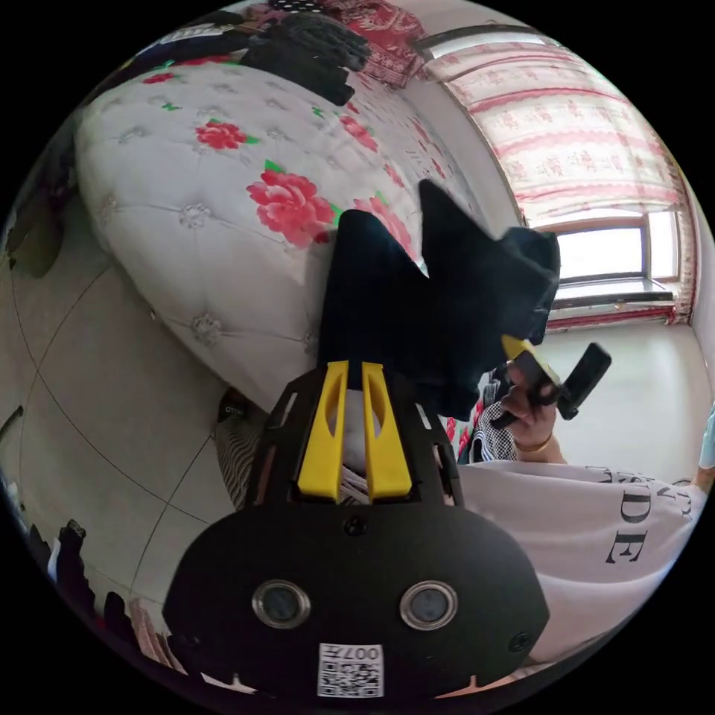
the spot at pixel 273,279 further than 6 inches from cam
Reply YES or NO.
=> YES
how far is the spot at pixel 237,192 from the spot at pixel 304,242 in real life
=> 4.4 inches
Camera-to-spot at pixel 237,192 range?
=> 6.9 inches
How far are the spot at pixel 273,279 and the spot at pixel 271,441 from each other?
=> 7.8 inches
